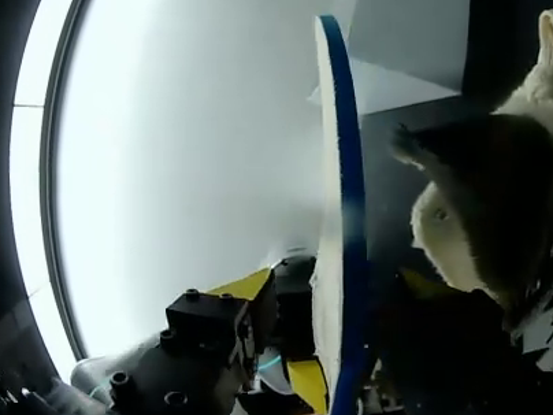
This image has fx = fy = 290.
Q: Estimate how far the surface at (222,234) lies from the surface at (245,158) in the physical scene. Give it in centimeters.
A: Approximately 46.6 centimeters.
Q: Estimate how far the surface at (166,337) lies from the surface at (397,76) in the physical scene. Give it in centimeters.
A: Approximately 30.1 centimeters.
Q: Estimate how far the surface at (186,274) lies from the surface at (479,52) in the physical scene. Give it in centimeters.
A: Approximately 182.4 centimeters.
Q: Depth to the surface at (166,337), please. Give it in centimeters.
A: It's 7.7 centimeters away.
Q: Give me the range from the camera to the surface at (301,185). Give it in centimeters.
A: Roughly 159.4 centimeters.
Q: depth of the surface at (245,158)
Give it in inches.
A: Maybe 61.4 inches.
